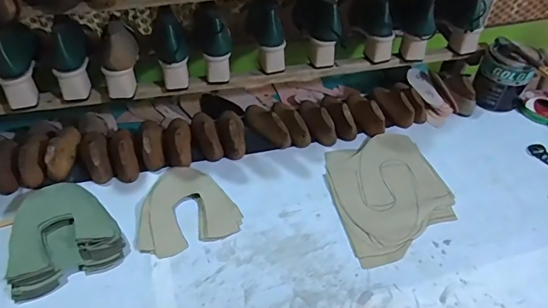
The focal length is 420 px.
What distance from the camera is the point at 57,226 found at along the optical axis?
0.699 meters

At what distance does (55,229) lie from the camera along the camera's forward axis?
0.695 metres

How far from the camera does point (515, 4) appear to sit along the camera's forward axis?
1.319 metres

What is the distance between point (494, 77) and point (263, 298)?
0.692 m

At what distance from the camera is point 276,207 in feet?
2.517

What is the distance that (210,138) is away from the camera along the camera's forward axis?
0.830 metres

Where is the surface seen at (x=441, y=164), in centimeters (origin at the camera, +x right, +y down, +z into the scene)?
(33.7, 2.2, 83.9)

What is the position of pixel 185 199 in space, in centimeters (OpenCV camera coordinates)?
(-16.1, 8.3, 76.2)

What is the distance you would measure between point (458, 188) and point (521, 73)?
1.000 ft

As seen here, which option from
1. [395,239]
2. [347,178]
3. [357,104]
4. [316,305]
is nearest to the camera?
[316,305]

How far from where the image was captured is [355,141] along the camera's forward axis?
91.2 cm

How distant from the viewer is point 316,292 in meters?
0.663

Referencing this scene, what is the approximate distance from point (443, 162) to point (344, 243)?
0.944ft

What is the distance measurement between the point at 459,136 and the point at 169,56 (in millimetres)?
627

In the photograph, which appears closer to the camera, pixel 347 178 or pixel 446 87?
pixel 347 178

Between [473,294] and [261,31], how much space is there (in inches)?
23.73

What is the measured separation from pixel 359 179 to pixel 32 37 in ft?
2.246

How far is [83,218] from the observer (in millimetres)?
712

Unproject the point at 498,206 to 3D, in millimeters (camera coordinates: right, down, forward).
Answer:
(417, 99, 778)

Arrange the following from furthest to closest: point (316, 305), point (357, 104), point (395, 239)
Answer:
1. point (357, 104)
2. point (395, 239)
3. point (316, 305)

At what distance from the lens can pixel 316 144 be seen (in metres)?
0.888

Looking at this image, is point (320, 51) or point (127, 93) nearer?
point (127, 93)

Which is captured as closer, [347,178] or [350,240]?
[350,240]
